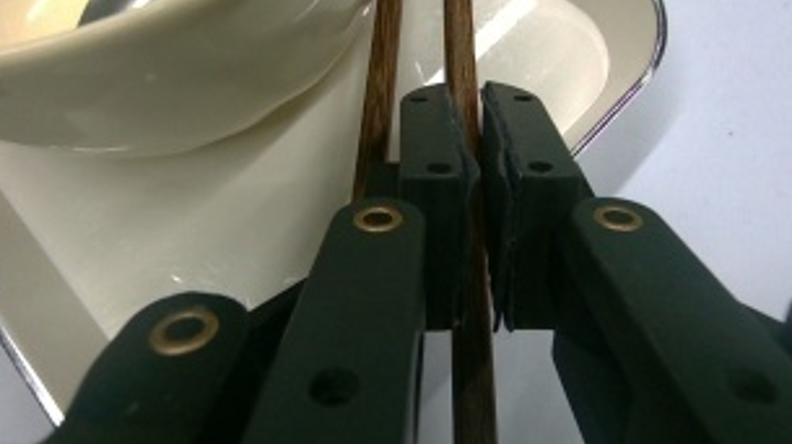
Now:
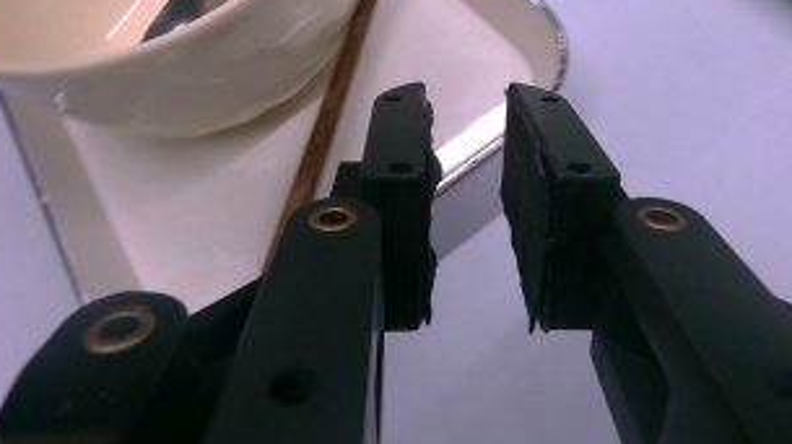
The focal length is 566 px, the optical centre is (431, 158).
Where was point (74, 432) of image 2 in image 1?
on the gripper
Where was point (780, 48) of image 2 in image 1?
out of view
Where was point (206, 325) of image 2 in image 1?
on the gripper
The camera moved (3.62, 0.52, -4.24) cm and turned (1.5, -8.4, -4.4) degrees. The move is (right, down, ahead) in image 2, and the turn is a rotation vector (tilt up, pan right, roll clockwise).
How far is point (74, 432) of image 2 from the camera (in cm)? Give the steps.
Same point in image 1: it moves with the camera, so can't triangulate
Estimated depth ≈ 4.8 cm
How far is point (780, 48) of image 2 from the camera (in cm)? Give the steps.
Same point in image 1: out of view, so can't triangulate
Estimated depth ≈ 17.5 cm
